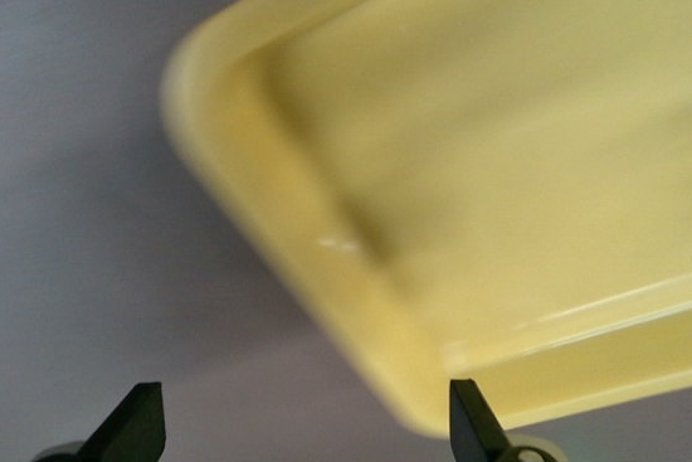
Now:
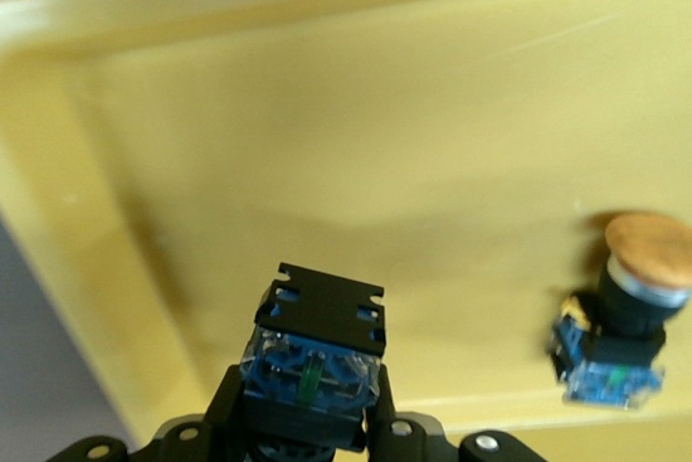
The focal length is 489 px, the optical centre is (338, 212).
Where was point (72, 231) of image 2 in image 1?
[288, 215]
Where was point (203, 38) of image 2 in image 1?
[366, 3]
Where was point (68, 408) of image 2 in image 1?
[295, 375]
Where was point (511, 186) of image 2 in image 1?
out of view
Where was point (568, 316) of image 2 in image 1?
out of view
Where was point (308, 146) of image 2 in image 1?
[480, 75]
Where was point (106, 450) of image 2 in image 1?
on the gripper
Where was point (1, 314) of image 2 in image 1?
[228, 307]
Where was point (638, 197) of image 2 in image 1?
out of view
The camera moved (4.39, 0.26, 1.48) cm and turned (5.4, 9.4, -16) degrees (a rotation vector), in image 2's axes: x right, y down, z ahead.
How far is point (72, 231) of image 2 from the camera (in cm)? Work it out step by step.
Match in image 1: (288, 215)
Lens distortion: small
Without the rotation = (288, 215) rotated by (-5.4, -9.4, 16) degrees = (200, 236)
Parallax in x = 200 - 72 = 128 px
Pixels from centre = 200 - 338 = -138 px
Depth = (focal length · move right - pixels from centre · move ahead) / parallax = (489 · 4.39 - (-138) · 1.48) / 128 = (2146.71 - (-204.24)) / 128 = 2350.95 / 128 = 18.4 cm
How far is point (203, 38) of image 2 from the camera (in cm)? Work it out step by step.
Match in image 1: (366, 3)
Lens distortion: small
Without the rotation = (366, 3) rotated by (-5.4, -9.4, 16) degrees = (335, 60)
Parallax in x = 335 - 203 = 132 px
Pixels from centre = 335 - 338 = -3 px
Depth = (focal length · move right - pixels from centre · move ahead) / parallax = (489 · 4.39 - (-3) · 1.48) / 132 = (2146.71 - (-4.44)) / 132 = 2151.15 / 132 = 16.3 cm
